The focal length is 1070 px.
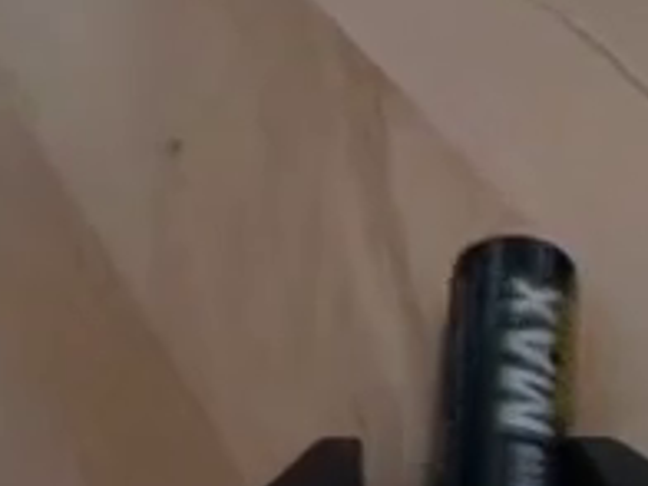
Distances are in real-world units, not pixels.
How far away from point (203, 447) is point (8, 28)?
0.067 meters

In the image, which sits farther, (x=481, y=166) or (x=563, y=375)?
(x=481, y=166)

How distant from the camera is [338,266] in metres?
0.119

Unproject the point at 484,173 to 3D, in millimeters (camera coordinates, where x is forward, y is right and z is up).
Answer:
(127, 19, 8)

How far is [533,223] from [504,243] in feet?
0.043

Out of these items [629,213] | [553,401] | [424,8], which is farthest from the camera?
[424,8]

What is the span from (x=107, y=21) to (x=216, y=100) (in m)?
0.021

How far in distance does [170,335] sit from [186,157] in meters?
0.025

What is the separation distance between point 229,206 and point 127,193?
1.2 cm

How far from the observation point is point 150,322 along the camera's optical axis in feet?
0.375

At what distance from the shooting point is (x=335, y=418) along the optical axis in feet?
0.353

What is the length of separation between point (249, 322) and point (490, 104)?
43 mm

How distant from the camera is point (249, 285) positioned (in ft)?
0.385

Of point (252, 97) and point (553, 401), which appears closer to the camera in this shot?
point (553, 401)

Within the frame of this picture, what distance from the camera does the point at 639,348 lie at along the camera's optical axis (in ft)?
0.370

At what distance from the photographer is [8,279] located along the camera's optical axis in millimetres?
118

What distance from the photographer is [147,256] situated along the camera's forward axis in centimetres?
12.0

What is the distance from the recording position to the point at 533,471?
3.79 inches

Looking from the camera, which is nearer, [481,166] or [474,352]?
[474,352]

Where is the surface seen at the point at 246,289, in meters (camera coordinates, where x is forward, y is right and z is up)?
(0.117, -0.008, -0.005)

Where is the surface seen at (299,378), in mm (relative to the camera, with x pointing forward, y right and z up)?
(110, -3, -14)

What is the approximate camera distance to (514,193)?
0.125 m

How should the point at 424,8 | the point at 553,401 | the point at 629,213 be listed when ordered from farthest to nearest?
1. the point at 424,8
2. the point at 629,213
3. the point at 553,401
